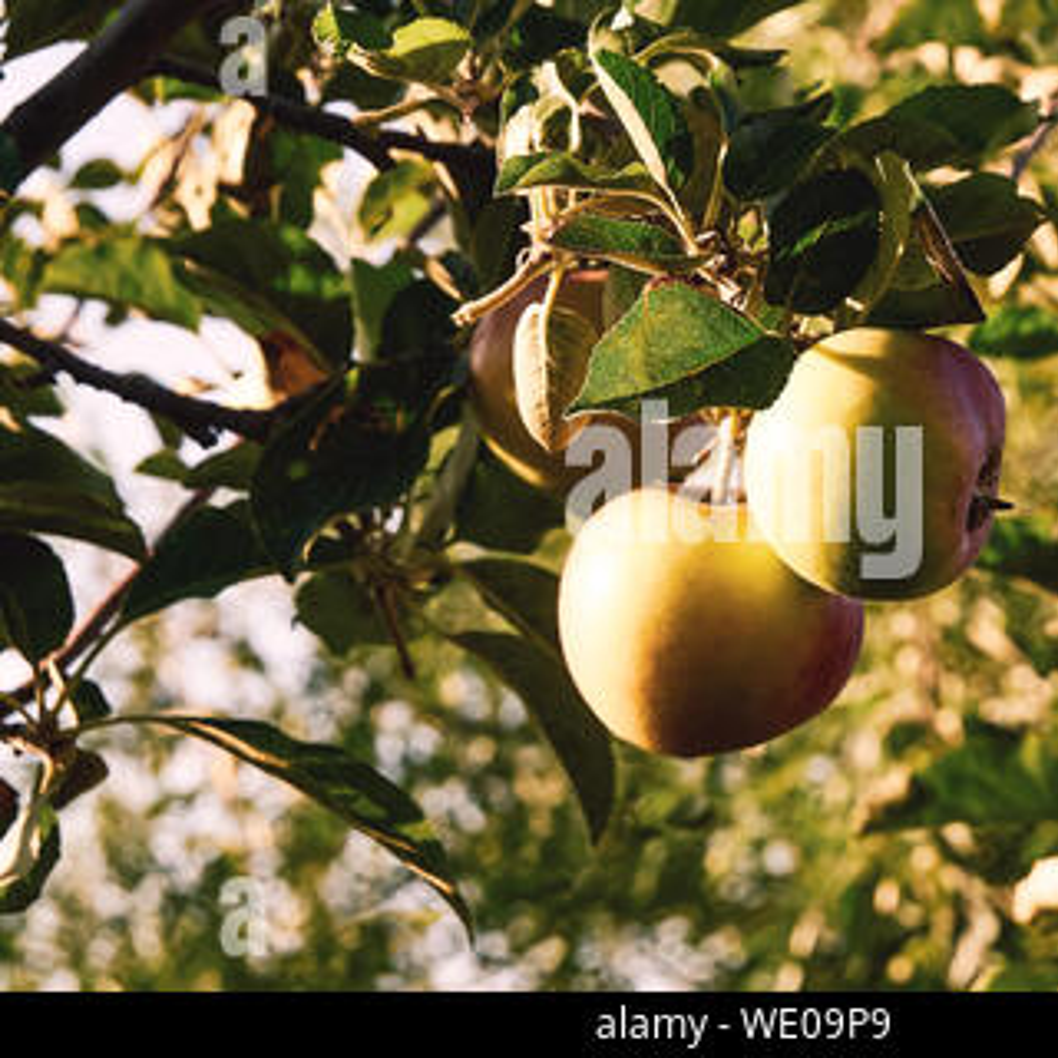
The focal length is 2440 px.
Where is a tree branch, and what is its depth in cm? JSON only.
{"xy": [342, 127], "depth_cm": 66.6}
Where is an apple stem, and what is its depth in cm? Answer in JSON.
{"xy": [725, 457], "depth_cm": 55.7}
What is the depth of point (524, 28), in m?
0.589
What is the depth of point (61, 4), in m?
0.670
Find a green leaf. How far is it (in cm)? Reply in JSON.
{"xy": [335, 791], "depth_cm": 62.6}
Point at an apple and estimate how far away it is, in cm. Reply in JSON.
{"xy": [695, 629], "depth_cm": 54.7}
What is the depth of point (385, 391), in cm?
63.9
